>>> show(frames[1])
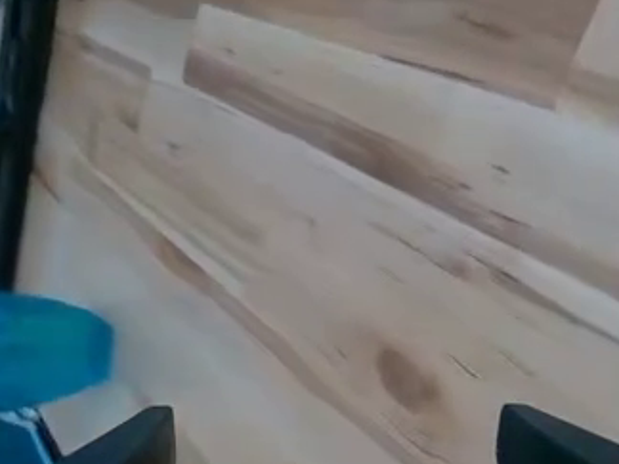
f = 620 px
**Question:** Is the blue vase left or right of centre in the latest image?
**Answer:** Left

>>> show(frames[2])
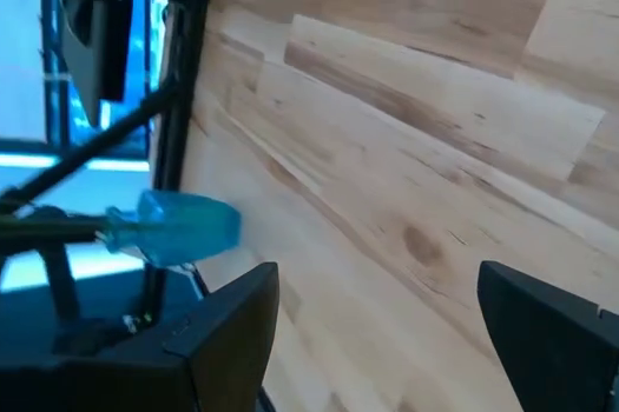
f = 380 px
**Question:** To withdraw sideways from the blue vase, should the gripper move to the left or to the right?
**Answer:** Right

